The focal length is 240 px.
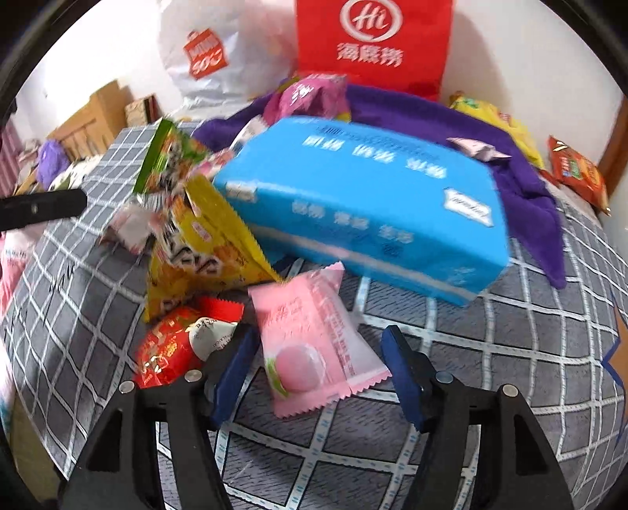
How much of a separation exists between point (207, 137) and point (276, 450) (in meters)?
0.254

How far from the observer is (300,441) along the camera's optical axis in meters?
0.088

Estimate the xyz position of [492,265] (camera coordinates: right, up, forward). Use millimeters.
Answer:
(78, 1, 88)

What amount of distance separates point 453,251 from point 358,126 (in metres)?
0.098

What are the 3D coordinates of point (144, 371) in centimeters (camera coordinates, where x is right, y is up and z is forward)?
(-8.4, -5.0, 8.5)

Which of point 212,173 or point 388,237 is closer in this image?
point 388,237

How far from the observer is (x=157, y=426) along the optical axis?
0.088 meters

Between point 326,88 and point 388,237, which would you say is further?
point 326,88

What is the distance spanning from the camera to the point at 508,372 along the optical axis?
0.103 meters

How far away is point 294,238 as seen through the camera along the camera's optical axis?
0.433 ft

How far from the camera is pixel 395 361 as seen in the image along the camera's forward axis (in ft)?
0.294

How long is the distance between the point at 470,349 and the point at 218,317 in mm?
137

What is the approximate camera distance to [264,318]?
4.26 inches

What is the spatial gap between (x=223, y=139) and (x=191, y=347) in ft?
0.609

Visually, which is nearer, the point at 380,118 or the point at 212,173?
the point at 212,173

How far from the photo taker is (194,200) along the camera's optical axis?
0.307 feet

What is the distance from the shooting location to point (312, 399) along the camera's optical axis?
0.300 feet
